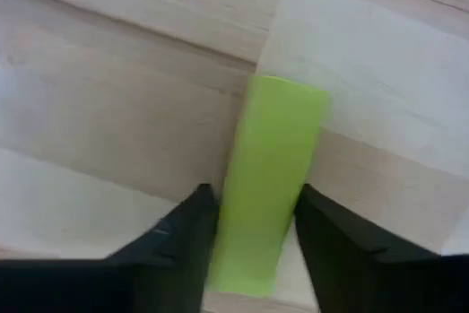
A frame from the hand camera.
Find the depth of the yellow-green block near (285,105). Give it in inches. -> 3.3 in
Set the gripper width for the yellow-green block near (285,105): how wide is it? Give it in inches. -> 0.9 in
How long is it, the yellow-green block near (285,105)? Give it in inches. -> 2.7 in
